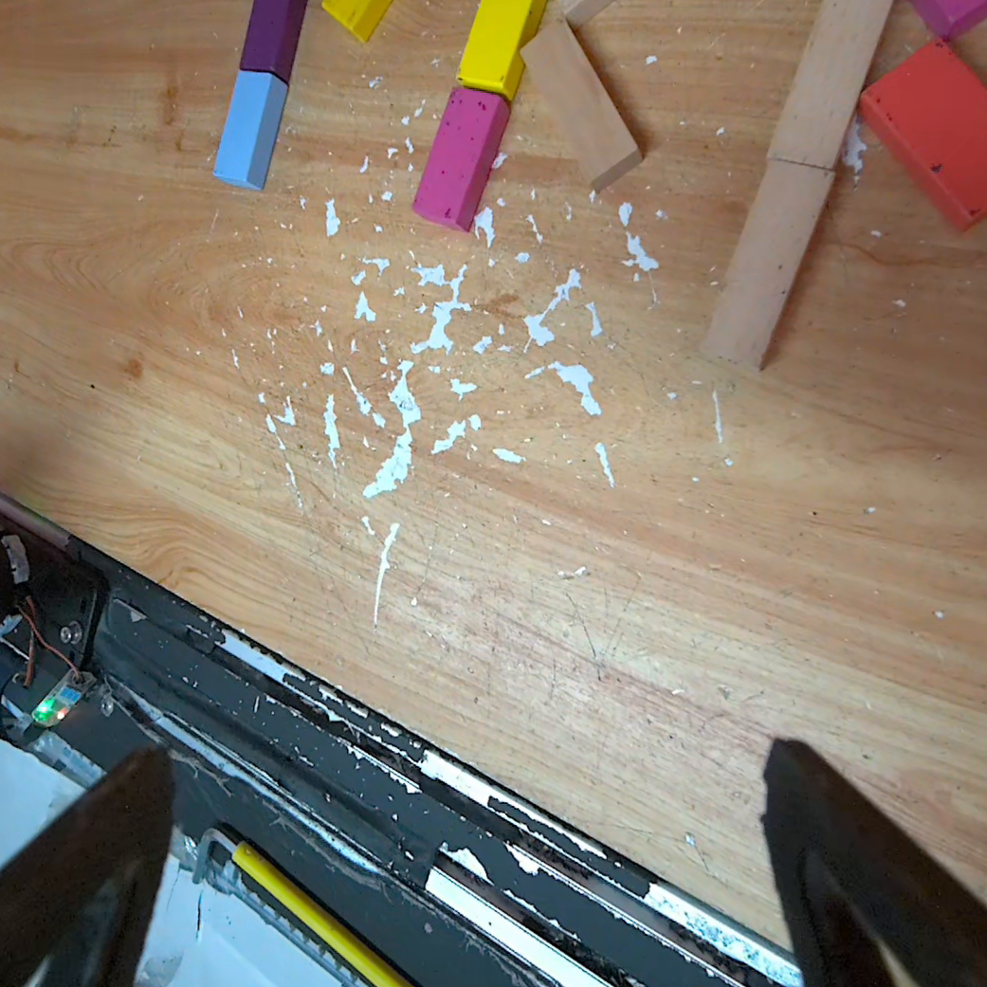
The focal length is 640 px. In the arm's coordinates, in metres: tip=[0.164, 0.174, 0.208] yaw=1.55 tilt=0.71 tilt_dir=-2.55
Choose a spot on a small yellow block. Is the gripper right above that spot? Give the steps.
Small yellow block: pixel (359, 1)
Spot straight below the gripper: (679, 592)
Gap right in the image ≈ -0.160 m
Gap up in the image ≈ 0.291 m
Image right, in the arm's axes = (cos(yaw), sin(yaw)) = (cos(1.55), sin(1.55)) = (0.021, 1.000)
Image up, in the arm's axes = (-sin(yaw), cos(yaw)) = (-1.000, 0.021)
Move = gap right · image right + gap up · image up = -0.160 · (0.021, 1.000) + 0.291 · (-1.000, 0.021) = (-0.294, -0.154) m
New position = tip + move = (0.164, 0.174) + (-0.294, -0.154) = (-0.130, 0.020) m
Distance to move = √((-0.294)² + (-0.154)²) = 0.332 m
Lined up (within 0.02 m)? 0.332 ≥ 0.02, so no
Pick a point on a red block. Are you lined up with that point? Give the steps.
Red block: pixel (941, 119)
Spot straight below the gripper: (679, 592)
Gap right in the image ≈ 0.098 m
Gap up in the image ≈ 0.165 m
Image right, in the arm's axes = (cos(yaw), sin(yaw)) = (cos(1.55), sin(1.55)) = (0.021, 1.000)
Image up, in the arm's axes = (-sin(yaw), cos(yaw)) = (-1.000, 0.021)
Move = gap right · image right + gap up · image up = 0.098 · (0.021, 1.000) + 0.165 · (-1.000, 0.021) = (-0.163, 0.101) m
New position = tip + move = (0.164, 0.174) + (-0.163, 0.101) = (0.001, 0.275) m
Distance to move = √((-0.163)² + 0.101²) = 0.192 m
Lined up (within 0.02 m)? 0.192 ≥ 0.02, so no
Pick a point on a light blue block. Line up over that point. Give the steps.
Light blue block: pixel (252, 128)
Spot straight below the gripper: (679, 592)
Gap right in the image ≈ -0.233 m
Gap up in the image ≈ 0.236 m
Image right, in the arm's axes = (cos(yaw), sin(yaw)) = (cos(1.55), sin(1.55)) = (0.021, 1.000)
Image up, in the arm's axes = (-sin(yaw), cos(yaw)) = (-1.000, 0.021)
Move = gap right · image right + gap up · image up = -0.233 · (0.021, 1.000) + 0.236 · (-1.000, 0.021) = (-0.241, -0.228) m
New position = tip + move = (0.164, 0.174) + (-0.241, -0.228) = (-0.077, -0.054) m
Distance to move = √((-0.241)² + (-0.228)²) = 0.332 m
Lined up before moving (within 0.02 m)? 0.332 ≥ 0.02, so no
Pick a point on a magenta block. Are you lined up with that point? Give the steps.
Magenta block: pixel (473, 124)
Spot straight below the gripper: (679, 592)
Gap right in the image ≈ -0.089 m
Gap up in the image ≈ 0.206 m
Image right, in the arm's axes = (cos(yaw), sin(yaw)) = (cos(1.55), sin(1.55)) = (0.021, 1.000)
Image up, in the arm's axes = (-sin(yaw), cos(yaw)) = (-1.000, 0.021)
Move = gap right · image right + gap up · image up = -0.089 · (0.021, 1.000) + 0.206 · (-1.000, 0.021) = (-0.208, -0.085) m
New position = tip + move = (0.164, 0.174) + (-0.208, -0.085) = (-0.044, 0.089) m
Distance to move = √((-0.208)² + (-0.085)²) = 0.225 m
Lined up (within 0.02 m)? 0.225 ≥ 0.02, so no
